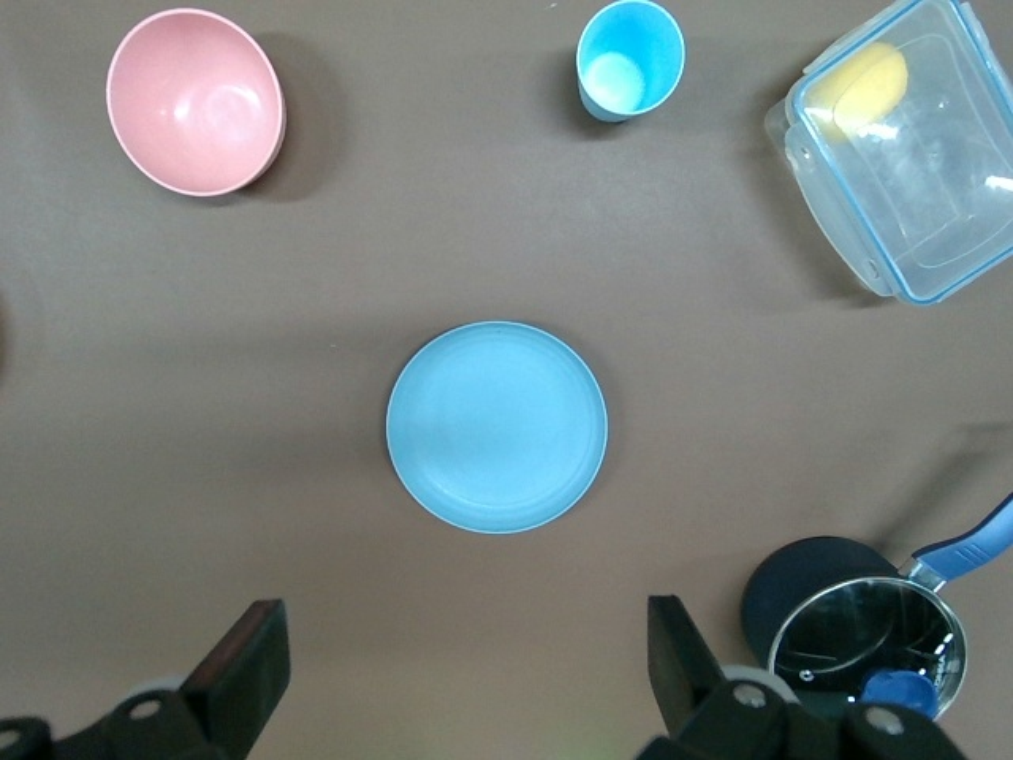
[request] As the camera sees it, how much left or right, up or down, and forward or back does the cup seen at 630,48 need to travel to get to the pink bowl seen at 195,102? Report lengths in meters.
[reply] Left by 0.359 m, then down by 0.028 m, then forward by 0.031 m.
[request] which way does the pink bowl seen at 195,102 move in the image to get to the light blue plate seen at 497,420, up or down?
[reply] Down.
[request] In the photo, is the light blue plate seen at 497,420 further right or further left than the pink bowl seen at 195,102?
[reply] Right.
[request] In the robot's view, is the light blue plate seen at 497,420 wider than 0.4 m? (yes/no)
[reply] No.
